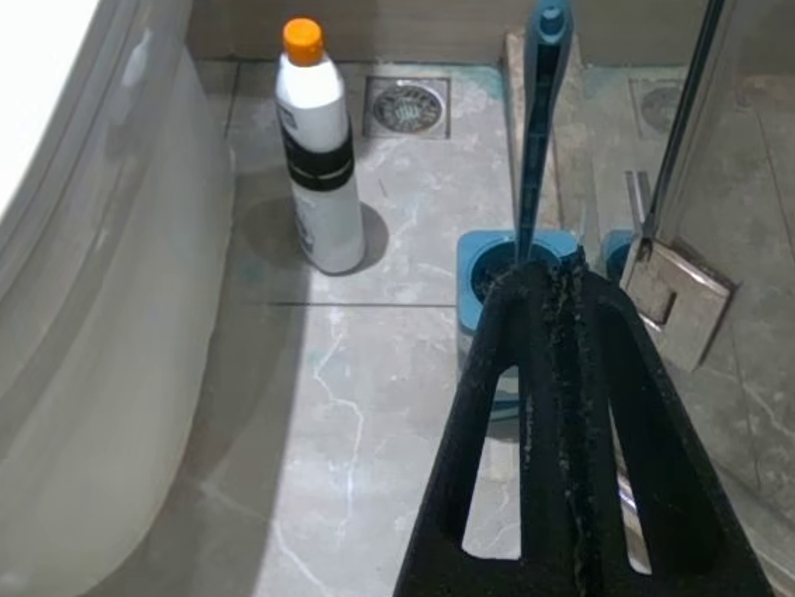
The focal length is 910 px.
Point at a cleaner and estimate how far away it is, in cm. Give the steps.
Location: (319, 155)
Edges: (284, 149), (352, 141)
Size in pixels = sqrt((352 - 284)^2 + (149 - 141)^2) = 68 px
Actual size ≈ 6.0 cm
Distance = focal length * actual size / size in pixels = 910 * 6.0 / 68 = 80.3 cm
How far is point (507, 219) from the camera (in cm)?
99.6
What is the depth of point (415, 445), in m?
0.841
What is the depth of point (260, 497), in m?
0.818
